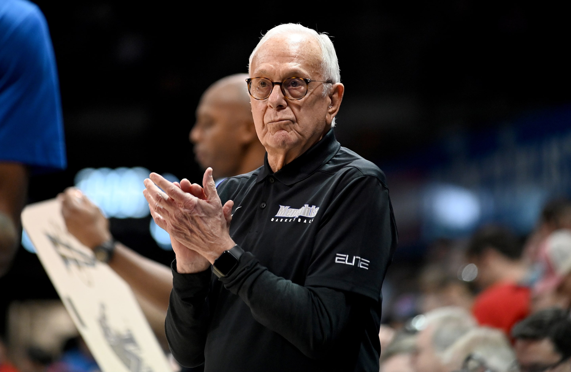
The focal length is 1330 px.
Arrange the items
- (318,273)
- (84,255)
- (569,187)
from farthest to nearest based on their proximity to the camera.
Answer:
(569,187) > (84,255) > (318,273)

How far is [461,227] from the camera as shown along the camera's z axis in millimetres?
16844

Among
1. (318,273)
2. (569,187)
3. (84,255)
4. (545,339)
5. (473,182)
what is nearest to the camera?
(318,273)

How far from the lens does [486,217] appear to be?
616 inches

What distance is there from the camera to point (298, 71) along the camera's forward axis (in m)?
3.14

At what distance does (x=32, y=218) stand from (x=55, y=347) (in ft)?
33.5

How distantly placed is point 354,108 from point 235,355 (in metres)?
19.4

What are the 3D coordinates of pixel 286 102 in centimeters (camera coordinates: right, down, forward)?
(0, -20, 317)

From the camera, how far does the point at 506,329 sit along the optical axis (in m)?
8.40

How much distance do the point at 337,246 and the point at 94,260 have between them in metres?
2.45

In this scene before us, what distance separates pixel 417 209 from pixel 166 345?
10449 mm

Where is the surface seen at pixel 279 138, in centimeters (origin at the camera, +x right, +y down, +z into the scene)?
(-2, -11, 319)

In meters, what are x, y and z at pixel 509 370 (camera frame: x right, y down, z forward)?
(1.09, 0.89, 6.42)

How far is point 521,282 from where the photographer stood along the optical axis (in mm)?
10492

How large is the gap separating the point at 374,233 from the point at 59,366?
11.1 m

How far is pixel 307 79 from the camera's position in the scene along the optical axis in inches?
124

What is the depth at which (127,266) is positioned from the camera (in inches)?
208

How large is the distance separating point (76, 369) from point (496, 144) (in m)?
5.30

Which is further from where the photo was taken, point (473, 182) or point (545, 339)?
point (473, 182)

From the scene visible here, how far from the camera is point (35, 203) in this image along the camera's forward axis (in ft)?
15.9

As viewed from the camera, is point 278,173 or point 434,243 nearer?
point 278,173

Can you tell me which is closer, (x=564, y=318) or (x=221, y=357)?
(x=221, y=357)

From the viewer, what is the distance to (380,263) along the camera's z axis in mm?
2912
